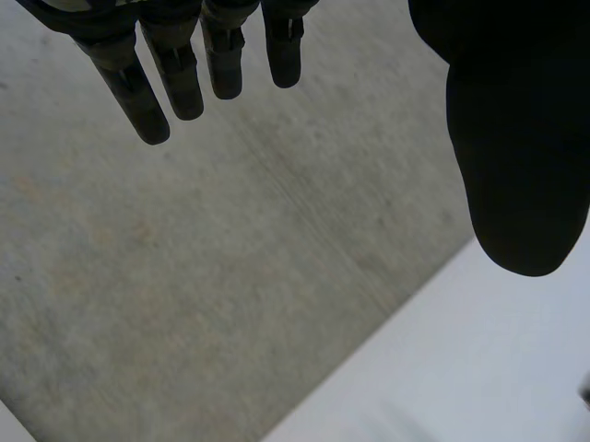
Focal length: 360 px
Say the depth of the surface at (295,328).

25.5 inches.

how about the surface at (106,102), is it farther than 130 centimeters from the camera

No.

